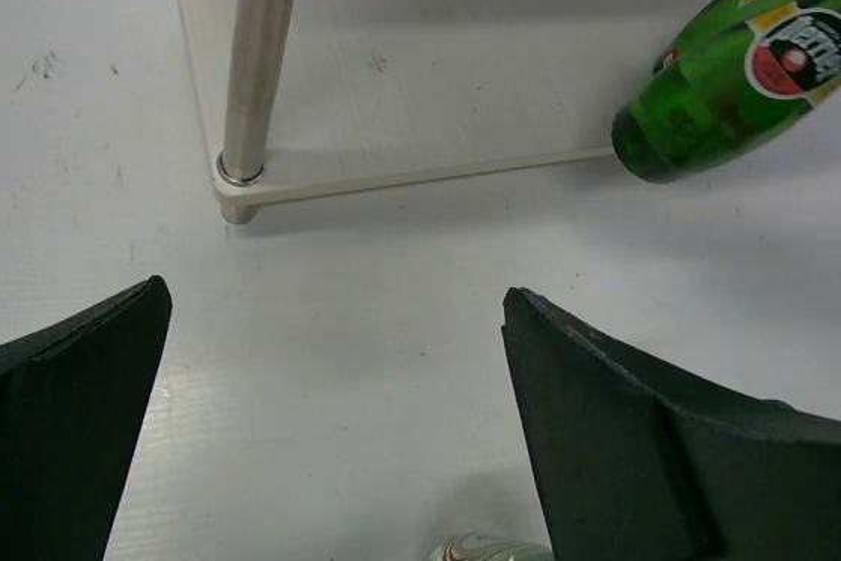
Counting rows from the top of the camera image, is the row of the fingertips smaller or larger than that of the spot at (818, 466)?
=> smaller
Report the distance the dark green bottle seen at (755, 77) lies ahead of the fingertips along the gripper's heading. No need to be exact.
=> 18 cm
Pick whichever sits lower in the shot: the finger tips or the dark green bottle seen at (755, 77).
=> the finger tips
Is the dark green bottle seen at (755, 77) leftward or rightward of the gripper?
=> right
